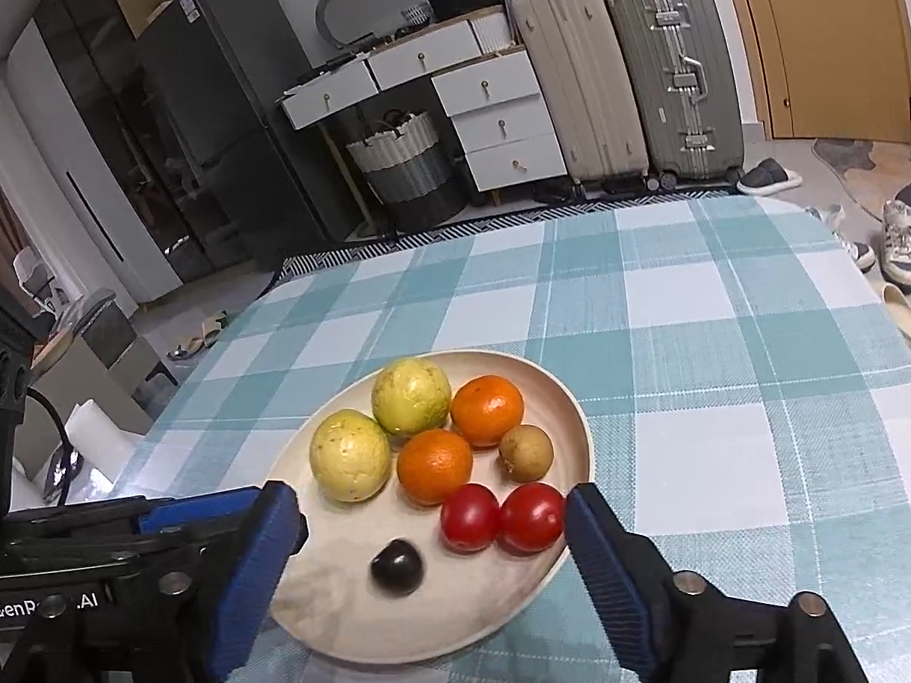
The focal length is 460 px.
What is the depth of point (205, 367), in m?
0.505
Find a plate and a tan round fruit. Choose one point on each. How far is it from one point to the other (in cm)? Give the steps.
Plate: pixel (328, 603), depth ~ 21.4 cm
Tan round fruit: pixel (527, 454), depth ~ 21.3 cm
Difference across the image ~ 12.8 cm
Depth difference = 21.4 - 21.3 = 0.1 cm
Total distance = sqrt(difference across the image**2 + depth difference**2) = sqrt(12.8**2 + 0.1**2) = 12.8 cm
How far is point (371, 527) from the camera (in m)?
0.243
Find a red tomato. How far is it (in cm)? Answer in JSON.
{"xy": [531, 512], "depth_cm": 18.5}
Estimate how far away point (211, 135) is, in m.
1.651
